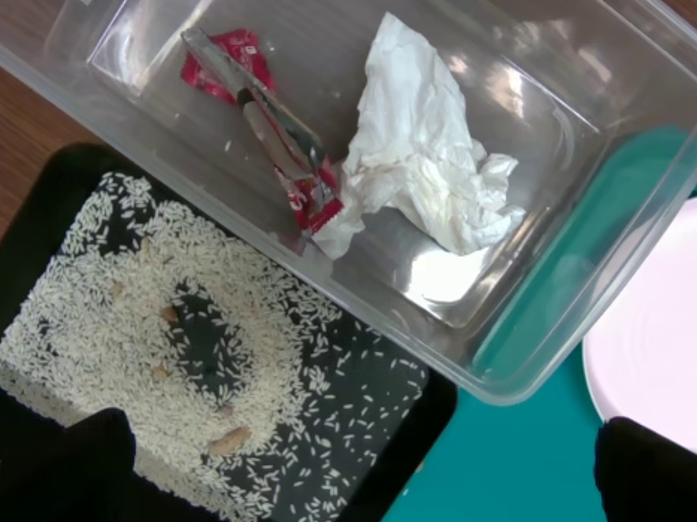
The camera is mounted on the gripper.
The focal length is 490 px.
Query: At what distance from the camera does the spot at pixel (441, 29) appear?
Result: 29.8 cm.
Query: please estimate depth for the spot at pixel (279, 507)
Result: 32.4 cm.
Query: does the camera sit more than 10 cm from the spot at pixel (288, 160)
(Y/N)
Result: Y.
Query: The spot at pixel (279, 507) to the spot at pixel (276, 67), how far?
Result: 28.6 cm.
